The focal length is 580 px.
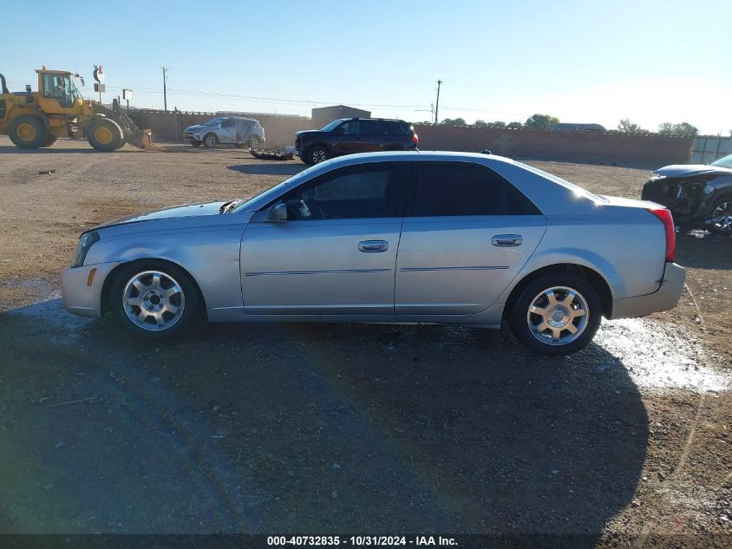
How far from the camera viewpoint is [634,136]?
4161 cm

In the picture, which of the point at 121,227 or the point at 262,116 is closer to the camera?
the point at 121,227

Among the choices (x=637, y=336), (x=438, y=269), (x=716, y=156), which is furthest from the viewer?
(x=716, y=156)

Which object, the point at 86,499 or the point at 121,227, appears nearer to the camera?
the point at 86,499

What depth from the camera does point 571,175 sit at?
25040mm

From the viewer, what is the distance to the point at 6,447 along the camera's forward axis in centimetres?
328

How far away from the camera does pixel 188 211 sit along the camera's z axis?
5.19 metres

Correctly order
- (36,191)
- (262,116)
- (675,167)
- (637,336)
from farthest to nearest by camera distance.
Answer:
(262,116) → (36,191) → (675,167) → (637,336)

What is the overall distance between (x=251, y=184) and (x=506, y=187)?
41.8 ft

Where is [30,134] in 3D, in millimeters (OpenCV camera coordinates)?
(-15167, -6319, 26387)

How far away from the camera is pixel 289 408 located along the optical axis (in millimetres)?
3873

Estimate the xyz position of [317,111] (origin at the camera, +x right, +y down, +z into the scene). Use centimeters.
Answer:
(-566, -1920, 6863)

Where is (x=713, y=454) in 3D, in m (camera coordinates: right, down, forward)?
(2.10, 1.09, 3.52)

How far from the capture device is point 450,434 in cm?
362

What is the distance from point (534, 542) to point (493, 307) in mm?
2245

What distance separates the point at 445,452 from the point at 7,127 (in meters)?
29.5

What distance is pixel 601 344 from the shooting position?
207 inches

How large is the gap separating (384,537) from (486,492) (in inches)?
25.7

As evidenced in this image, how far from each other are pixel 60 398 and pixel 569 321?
3805mm

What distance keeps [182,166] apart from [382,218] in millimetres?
18089

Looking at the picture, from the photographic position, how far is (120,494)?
294cm

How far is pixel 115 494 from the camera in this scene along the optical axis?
2940 millimetres

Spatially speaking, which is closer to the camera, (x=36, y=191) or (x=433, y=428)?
(x=433, y=428)
